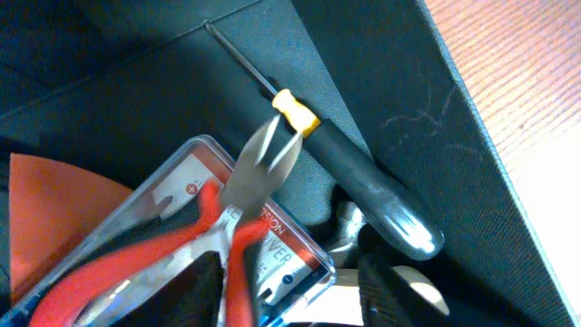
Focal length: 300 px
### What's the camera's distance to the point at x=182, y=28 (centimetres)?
13.8 centimetres

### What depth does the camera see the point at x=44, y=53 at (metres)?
0.108 metres

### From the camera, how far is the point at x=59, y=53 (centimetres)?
11.2 centimetres

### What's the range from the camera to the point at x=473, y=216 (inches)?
4.1 inches

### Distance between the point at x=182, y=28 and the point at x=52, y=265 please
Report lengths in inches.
4.5 inches

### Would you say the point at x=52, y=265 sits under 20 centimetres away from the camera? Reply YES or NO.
YES

